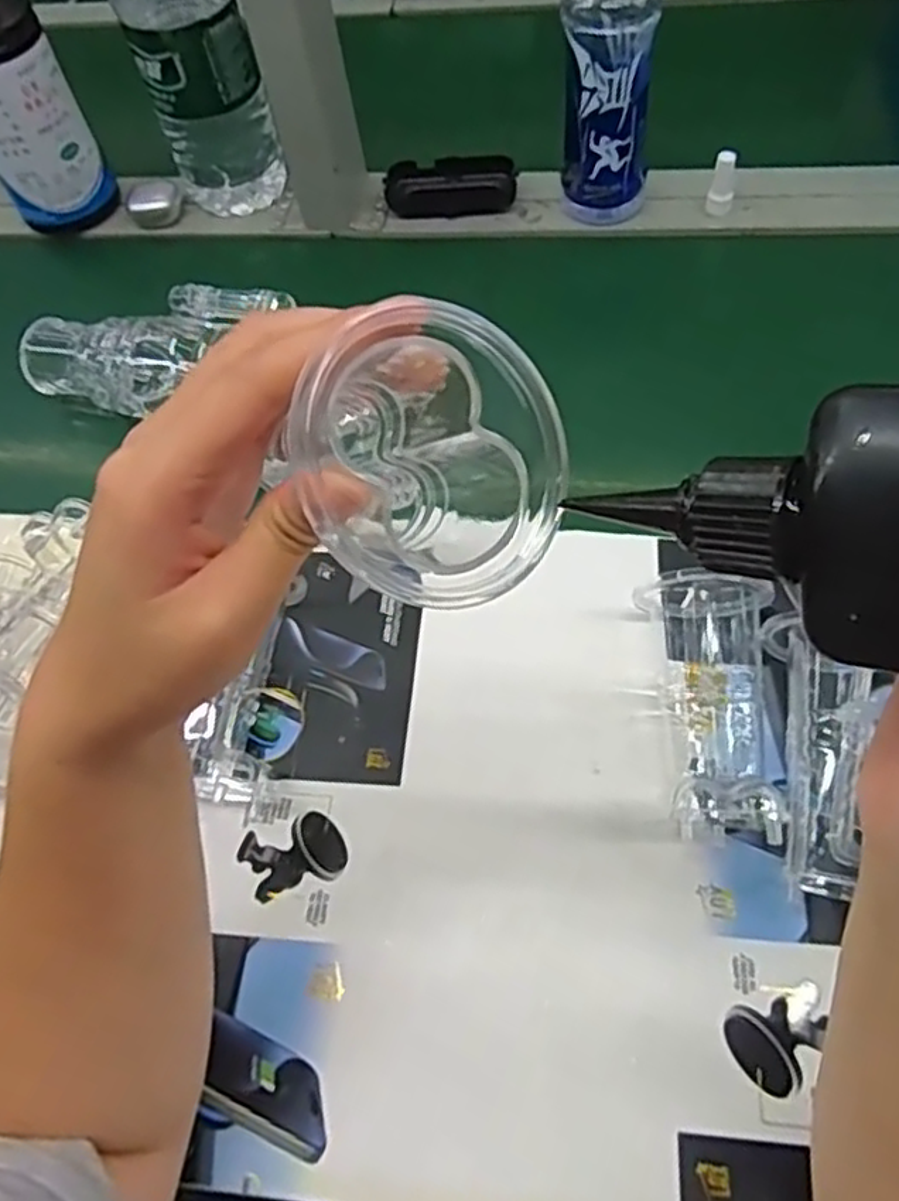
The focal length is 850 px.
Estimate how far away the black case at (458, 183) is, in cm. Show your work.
Opposite edges: (383, 190), (517, 185)
Real span: about 11.6 cm
Span in the image = sqrt((517 - 383)^2 + (190 - 185)^2) = 134 px
Distance = focal length * real span / span in the image = 850 * 11.6 / 134 = 73.6 cm
